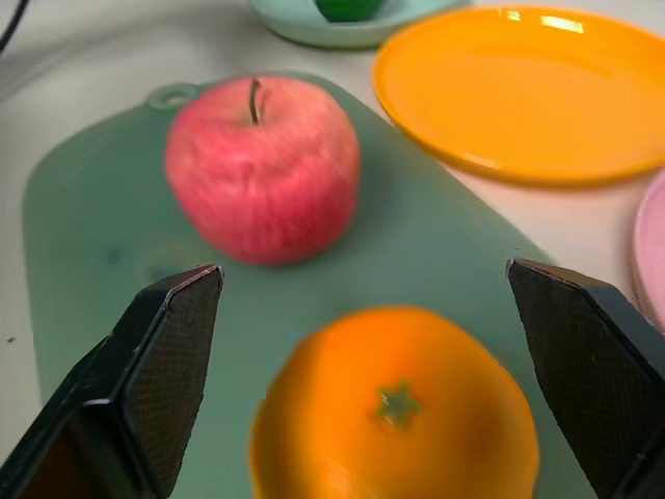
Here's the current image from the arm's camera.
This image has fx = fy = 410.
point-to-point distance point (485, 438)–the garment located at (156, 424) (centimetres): No garment visible
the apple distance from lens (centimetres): 14.2
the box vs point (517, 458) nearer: No box visible
